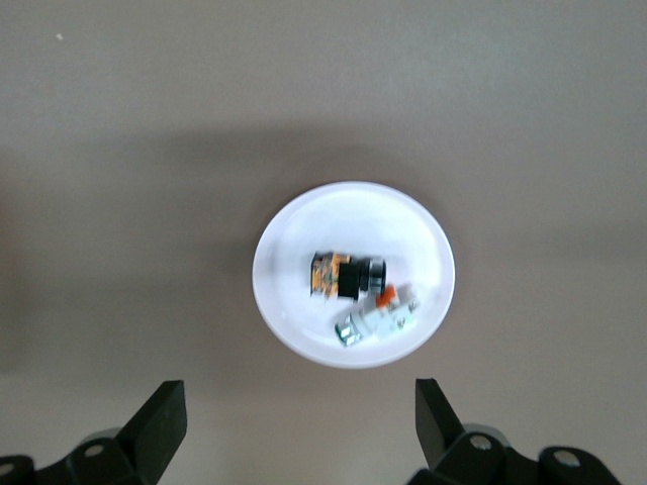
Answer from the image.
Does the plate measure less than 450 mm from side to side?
Yes.
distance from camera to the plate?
351 mm.
